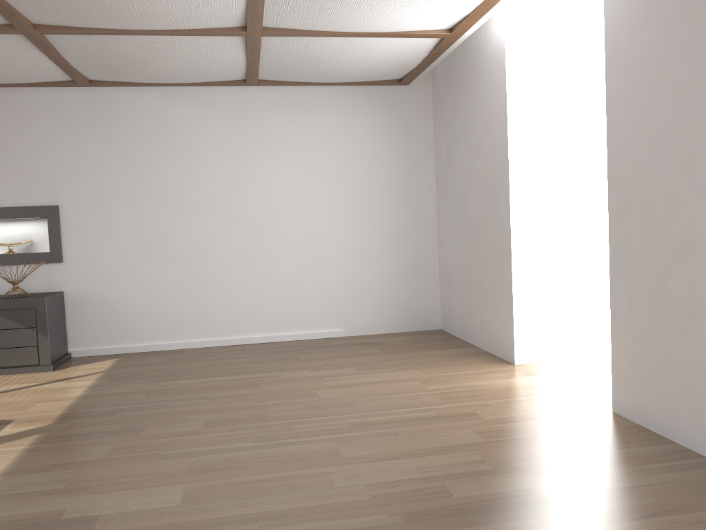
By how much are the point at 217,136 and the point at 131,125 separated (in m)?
0.76

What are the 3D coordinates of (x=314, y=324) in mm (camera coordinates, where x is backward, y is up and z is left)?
(-5902, -576, 369)

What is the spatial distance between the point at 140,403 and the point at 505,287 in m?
2.67

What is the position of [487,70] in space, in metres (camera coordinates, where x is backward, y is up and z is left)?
(-4.66, 1.48, -1.02)

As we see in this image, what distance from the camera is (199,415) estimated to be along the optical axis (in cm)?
356

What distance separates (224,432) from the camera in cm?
323

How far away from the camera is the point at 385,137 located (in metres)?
5.93

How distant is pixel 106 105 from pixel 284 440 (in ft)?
12.6

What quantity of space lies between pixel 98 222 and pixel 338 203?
220 cm

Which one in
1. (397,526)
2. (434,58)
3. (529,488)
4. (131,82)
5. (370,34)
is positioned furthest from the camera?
(131,82)

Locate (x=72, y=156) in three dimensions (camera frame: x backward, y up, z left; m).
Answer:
(-5.45, 0.97, 2.50)

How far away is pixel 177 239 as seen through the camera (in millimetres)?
5642

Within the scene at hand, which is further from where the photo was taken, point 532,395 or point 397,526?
point 532,395

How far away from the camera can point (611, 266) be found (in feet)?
10.5

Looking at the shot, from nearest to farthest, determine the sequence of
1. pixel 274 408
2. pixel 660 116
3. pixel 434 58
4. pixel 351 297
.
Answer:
1. pixel 660 116
2. pixel 274 408
3. pixel 434 58
4. pixel 351 297

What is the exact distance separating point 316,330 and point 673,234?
3721 mm

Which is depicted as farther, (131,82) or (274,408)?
(131,82)

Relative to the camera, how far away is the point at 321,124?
229 inches

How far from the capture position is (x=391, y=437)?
3026mm

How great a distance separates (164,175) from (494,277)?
10.1 feet

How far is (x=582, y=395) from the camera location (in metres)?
3.61

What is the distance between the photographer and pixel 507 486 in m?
2.40
